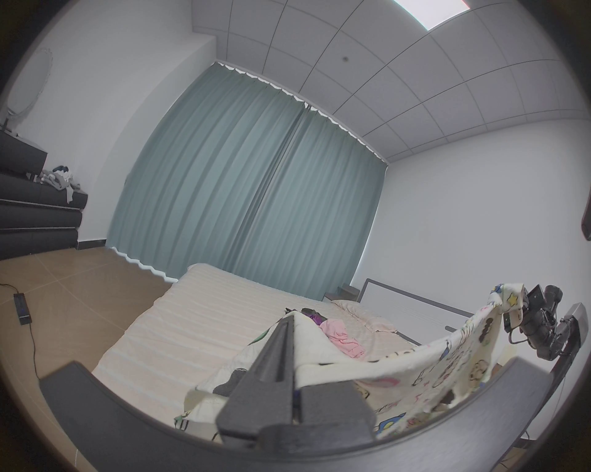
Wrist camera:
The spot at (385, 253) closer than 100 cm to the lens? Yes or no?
No.

